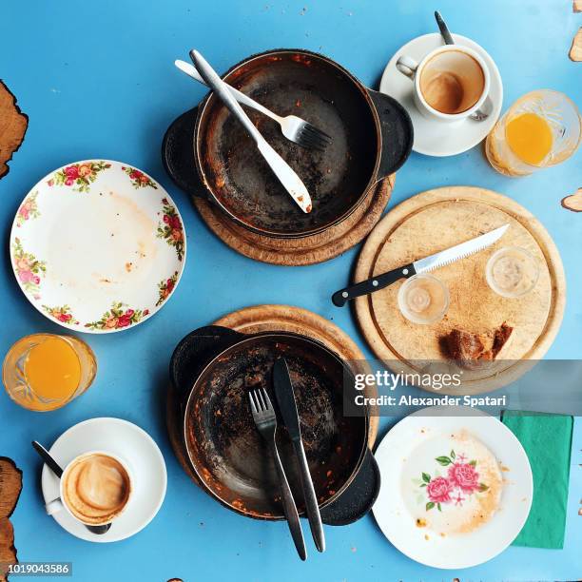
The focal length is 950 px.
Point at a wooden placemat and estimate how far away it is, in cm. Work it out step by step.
Location: (462, 280)
Edge pixels: (363, 249), (563, 312)
Apparent span = √((563 − 363)² + (312 − 249)²) = 210 px
Actual span ≈ 23.1 cm
Distance = focal length × actual span ÷ apparent span = 950 × 23.1 ÷ 210 = 104.5 cm
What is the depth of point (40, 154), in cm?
105.7
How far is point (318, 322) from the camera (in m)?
1.044
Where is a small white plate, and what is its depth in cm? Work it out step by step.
Location: (98, 245)
Edge pixels: (10, 242), (185, 249)
Apparent span = √((185 − 10)² + (249 − 242)²) = 175 px
Actual span ≈ 18.9 cm
Distance = focal length × actual span ÷ apparent span = 950 × 18.9 ÷ 175 = 102.6 cm
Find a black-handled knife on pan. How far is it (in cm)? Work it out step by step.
Location: (298, 447)
Edge pixels: (277, 359), (322, 550)
Apparent span = √((322 − 277)² + (550 − 359)²) = 196 px
Actual span ≈ 20.2 cm
Distance = focal length × actual span ÷ apparent span = 950 × 20.2 ÷ 196 = 97.9 cm
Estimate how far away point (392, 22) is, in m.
1.071
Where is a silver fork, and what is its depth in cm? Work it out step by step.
Location: (269, 436)
Edge pixels: (256, 390), (303, 559)
Apparent span = √((303 − 256)² + (559 − 390)²) = 175 px
Actual span ≈ 18.4 cm
Distance = focal length × actual span ÷ apparent span = 950 × 18.4 ÷ 175 = 99.9 cm
